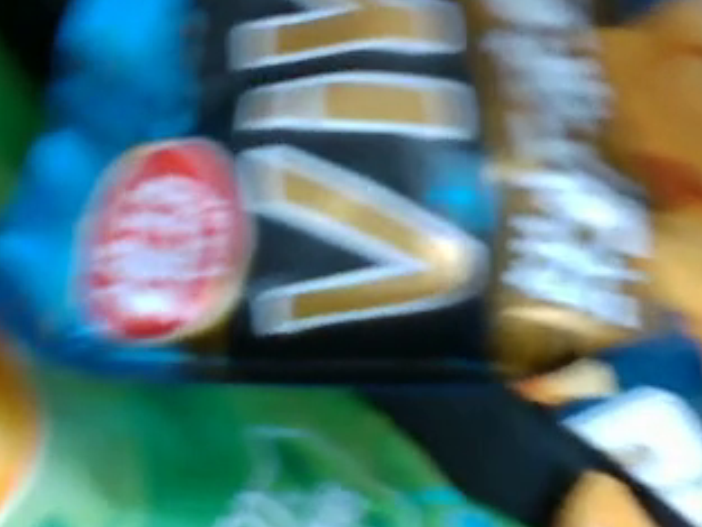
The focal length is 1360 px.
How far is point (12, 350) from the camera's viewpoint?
19.1 centimetres

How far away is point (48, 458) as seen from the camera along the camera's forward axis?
0.614 feet

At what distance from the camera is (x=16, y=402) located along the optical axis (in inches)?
7.41

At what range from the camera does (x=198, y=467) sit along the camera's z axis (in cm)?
19.8

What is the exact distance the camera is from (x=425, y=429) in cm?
25.0

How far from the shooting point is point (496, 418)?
0.840ft

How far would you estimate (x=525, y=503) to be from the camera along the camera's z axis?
258 millimetres
